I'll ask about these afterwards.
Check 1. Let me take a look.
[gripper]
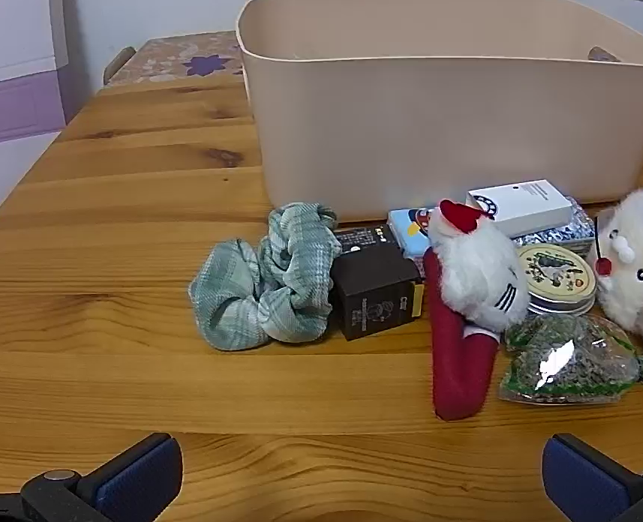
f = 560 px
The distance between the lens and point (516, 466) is 221 mm.
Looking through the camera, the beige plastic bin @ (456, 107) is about 300 mm away.
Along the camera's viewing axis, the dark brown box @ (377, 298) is 276 mm out.
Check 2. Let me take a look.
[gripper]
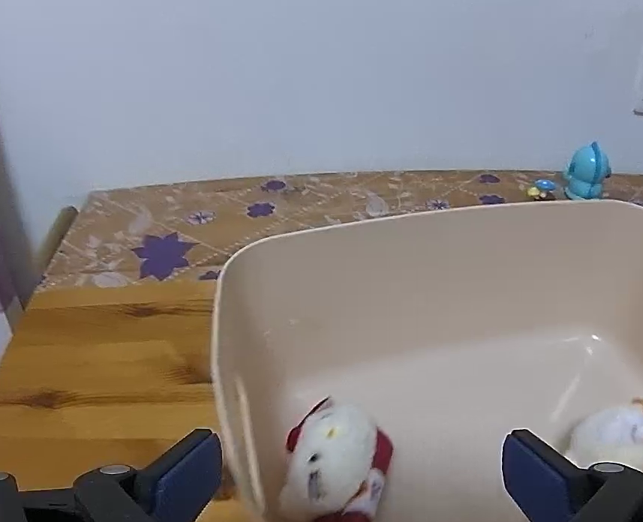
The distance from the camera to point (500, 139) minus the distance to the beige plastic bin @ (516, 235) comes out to 288 mm.
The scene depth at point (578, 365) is 371 mm.
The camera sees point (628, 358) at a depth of 365 mm.
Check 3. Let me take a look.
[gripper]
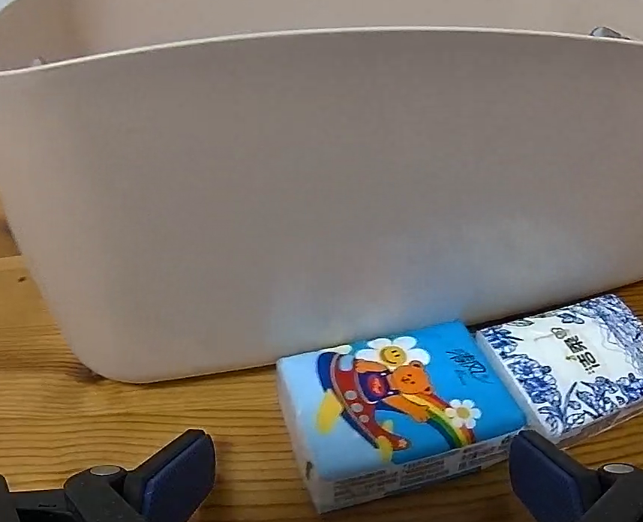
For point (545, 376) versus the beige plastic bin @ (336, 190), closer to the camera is the beige plastic bin @ (336, 190).
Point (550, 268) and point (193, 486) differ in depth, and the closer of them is point (193, 486).
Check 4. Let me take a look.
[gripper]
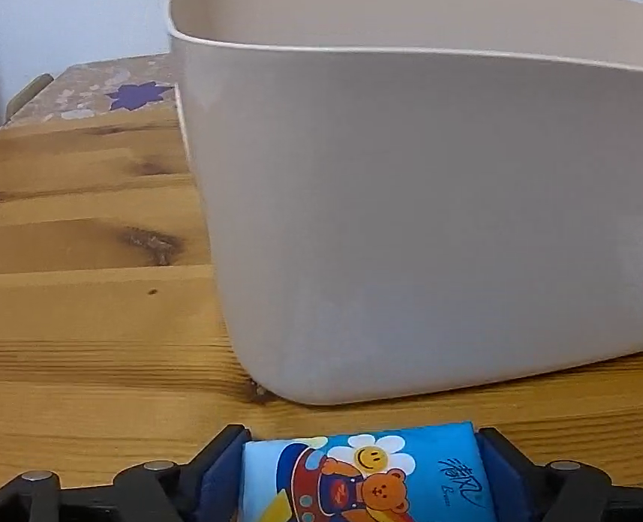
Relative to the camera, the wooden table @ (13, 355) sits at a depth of 201 mm.
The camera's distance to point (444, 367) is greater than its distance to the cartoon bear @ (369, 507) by 50 mm.
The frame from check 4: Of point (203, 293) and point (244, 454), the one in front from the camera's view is point (244, 454).
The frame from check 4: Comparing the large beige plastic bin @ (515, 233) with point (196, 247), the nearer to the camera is the large beige plastic bin @ (515, 233).
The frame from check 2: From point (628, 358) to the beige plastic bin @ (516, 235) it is 134 mm.
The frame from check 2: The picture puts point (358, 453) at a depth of 277 mm.
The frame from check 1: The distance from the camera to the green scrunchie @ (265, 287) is 285 mm.
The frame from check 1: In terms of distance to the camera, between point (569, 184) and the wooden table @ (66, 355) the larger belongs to point (569, 184).
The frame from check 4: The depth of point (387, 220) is 127 mm.
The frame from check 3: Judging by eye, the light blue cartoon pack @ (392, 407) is 153 mm from the camera.
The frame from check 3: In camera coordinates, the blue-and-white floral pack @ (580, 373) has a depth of 163 mm.
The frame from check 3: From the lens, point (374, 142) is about 130 mm away.
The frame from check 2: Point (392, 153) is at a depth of 641 mm.
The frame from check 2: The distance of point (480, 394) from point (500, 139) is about 381 mm.
